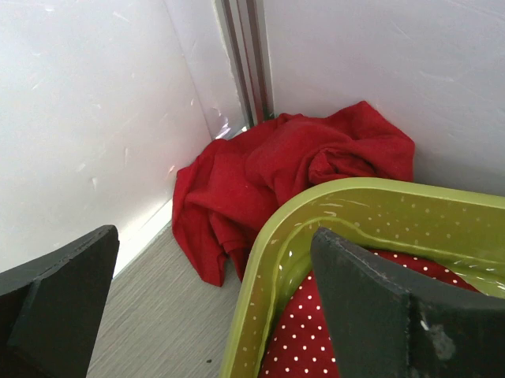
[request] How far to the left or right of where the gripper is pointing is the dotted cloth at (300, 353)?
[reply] From here, 7.2 centimeters right.
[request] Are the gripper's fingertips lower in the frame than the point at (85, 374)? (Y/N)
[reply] N.
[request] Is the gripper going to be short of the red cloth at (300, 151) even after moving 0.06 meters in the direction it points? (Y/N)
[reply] Y
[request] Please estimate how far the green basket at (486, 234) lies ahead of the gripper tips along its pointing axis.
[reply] 4.9 centimeters more.
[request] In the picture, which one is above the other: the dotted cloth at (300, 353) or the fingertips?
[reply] The fingertips appear above the dotted cloth at (300, 353) in the picture.
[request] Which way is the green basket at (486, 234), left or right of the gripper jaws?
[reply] Pretty sure it's right.
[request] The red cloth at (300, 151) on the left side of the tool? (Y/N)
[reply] N
